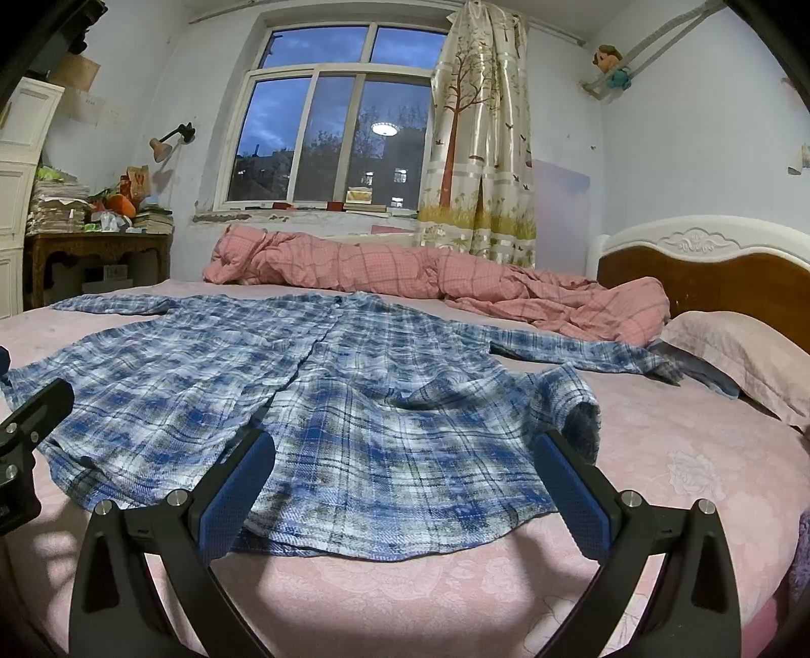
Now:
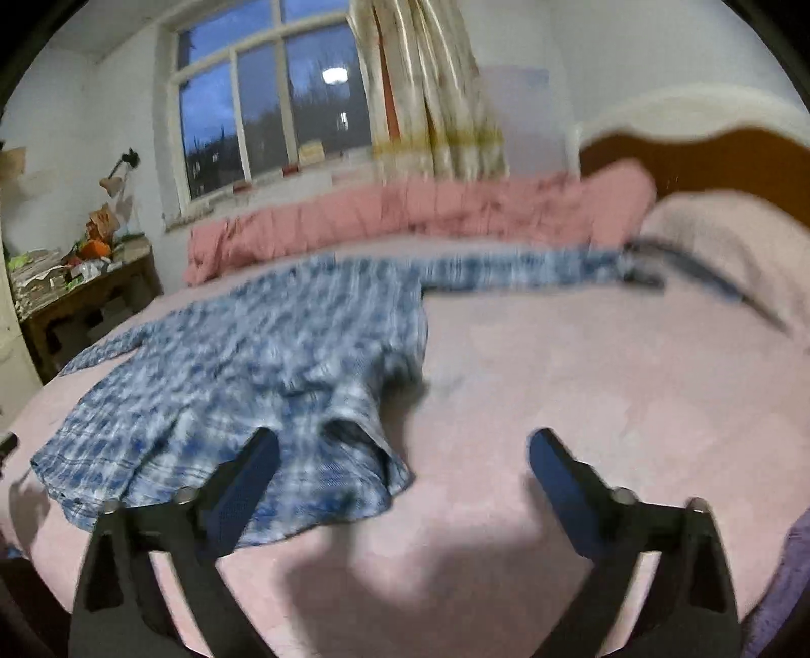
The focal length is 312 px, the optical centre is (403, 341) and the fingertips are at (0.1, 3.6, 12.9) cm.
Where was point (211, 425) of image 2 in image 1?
[337, 415]
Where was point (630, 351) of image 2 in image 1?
[674, 417]
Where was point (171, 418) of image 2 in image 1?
[261, 395]
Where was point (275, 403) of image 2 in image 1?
[395, 410]
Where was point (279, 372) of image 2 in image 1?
[378, 383]
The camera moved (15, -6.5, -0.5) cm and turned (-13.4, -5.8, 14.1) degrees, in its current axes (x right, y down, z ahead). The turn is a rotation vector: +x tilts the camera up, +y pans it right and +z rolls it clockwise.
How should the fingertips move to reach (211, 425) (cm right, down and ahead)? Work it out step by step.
Match in image 1: (337, 415)
Lens distortion: too large to triangulate
Depth ≈ 23.0 cm
Right of the camera ≈ -17.0 cm
Down from the camera ≈ 7.4 cm
Offset = (right, down, depth) − fingertips = (-17.0, 7.4, 23.0) − (0.1, 3.6, 12.9) = (-17.1, 3.8, 10.1) cm
Between the fingers? no
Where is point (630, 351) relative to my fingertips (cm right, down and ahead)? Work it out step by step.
Match in image 1: (674, 417)
Lens distortion: too large to triangulate
Depth ≈ 24.8 cm
Right of the camera ≈ 22.4 cm
Down from the camera ≈ 1.0 cm
Offset = (right, down, depth) − fingertips = (22.4, 1.0, 24.8) − (0.1, 3.6, 12.9) = (22.3, -2.6, 11.9) cm
Between the fingers? no
